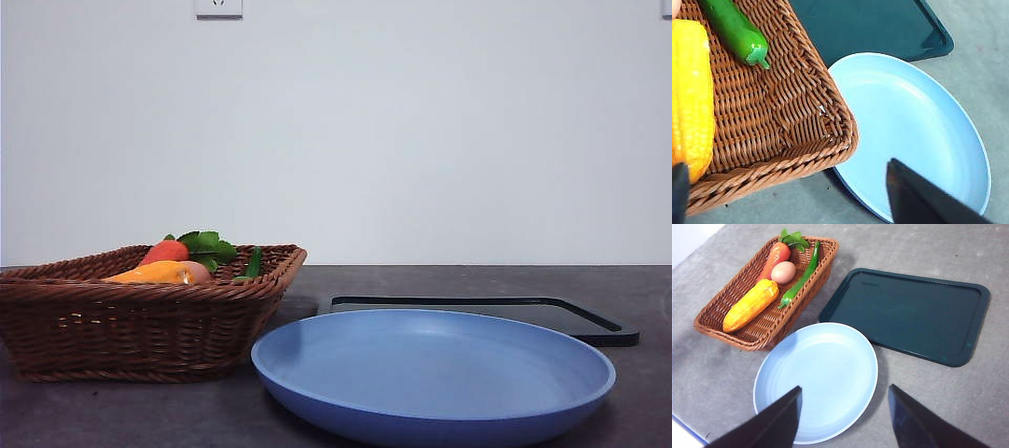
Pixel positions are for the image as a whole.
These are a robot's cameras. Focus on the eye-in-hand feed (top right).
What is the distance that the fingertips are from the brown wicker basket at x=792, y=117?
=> ~10.2 inches
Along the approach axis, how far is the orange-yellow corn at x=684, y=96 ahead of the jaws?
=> ~7.1 inches
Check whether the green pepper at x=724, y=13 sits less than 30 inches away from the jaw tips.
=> yep
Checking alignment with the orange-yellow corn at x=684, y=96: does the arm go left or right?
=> left
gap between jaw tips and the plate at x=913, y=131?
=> ~14.4 inches
